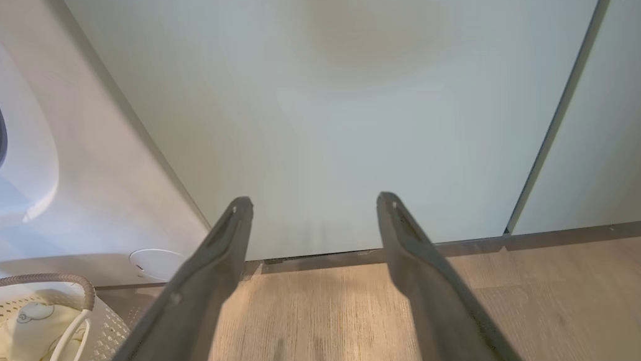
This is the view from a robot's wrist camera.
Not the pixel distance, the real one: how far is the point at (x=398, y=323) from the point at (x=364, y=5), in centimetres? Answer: 44.0
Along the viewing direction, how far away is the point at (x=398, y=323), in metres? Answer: 0.475
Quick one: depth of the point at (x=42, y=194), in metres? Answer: 0.384
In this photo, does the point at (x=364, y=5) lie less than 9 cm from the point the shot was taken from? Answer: Nope.
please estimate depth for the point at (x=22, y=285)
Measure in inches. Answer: 18.2
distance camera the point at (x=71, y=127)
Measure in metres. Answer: 0.297
